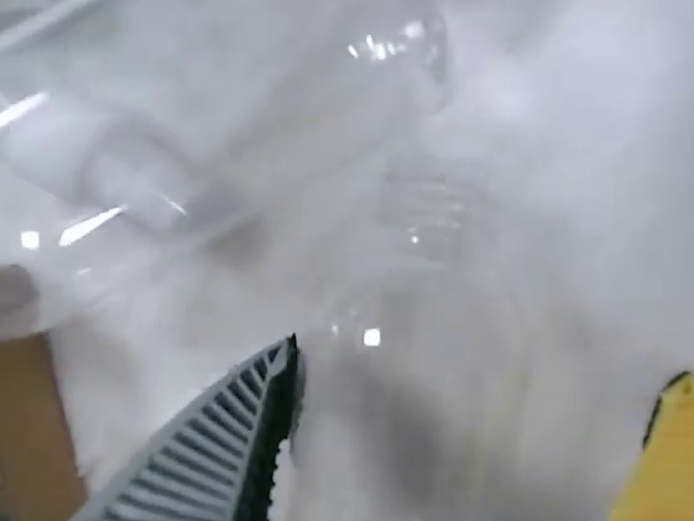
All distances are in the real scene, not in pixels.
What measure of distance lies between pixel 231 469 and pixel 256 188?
69 millimetres

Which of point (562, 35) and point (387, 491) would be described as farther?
point (387, 491)

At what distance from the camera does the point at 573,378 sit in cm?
11.8

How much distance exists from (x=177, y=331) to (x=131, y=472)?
6.6 centimetres

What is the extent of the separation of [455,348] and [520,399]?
1.8 centimetres

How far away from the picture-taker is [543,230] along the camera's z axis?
0.116 metres

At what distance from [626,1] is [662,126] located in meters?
0.024

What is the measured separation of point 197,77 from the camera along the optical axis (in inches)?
5.34

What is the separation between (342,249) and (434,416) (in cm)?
4.5

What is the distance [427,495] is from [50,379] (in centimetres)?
11.1

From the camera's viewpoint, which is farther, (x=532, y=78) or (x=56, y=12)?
(x=56, y=12)

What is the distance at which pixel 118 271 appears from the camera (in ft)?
0.505

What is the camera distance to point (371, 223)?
12.7 centimetres

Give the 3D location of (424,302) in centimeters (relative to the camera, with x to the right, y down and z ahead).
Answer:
(1.8, 1.0, 12.6)

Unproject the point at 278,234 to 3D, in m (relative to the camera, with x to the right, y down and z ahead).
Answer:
(-0.017, -0.006, 0.136)

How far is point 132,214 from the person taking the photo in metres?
0.149

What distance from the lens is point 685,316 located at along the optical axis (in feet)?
0.358

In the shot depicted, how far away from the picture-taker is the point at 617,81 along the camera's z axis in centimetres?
10.7

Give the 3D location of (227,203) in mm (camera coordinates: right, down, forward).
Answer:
(-30, -14, 139)

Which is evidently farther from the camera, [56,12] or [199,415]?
[56,12]

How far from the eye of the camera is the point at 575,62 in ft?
0.356
